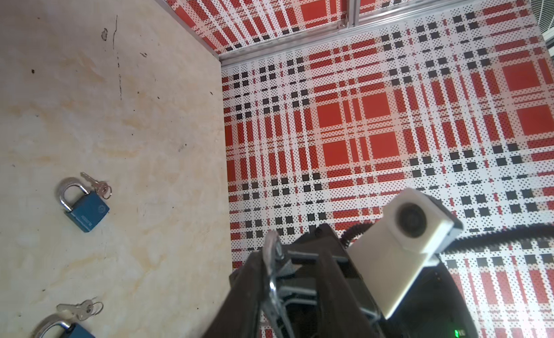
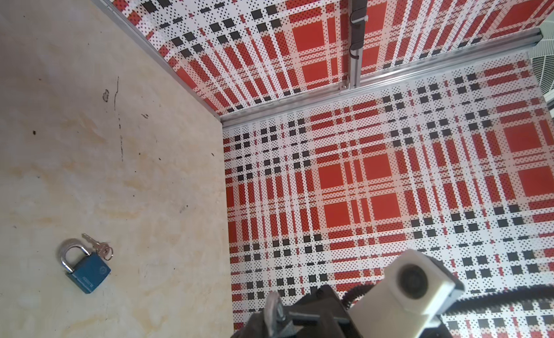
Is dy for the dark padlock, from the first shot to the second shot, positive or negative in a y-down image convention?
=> positive
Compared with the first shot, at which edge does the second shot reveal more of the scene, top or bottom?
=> top
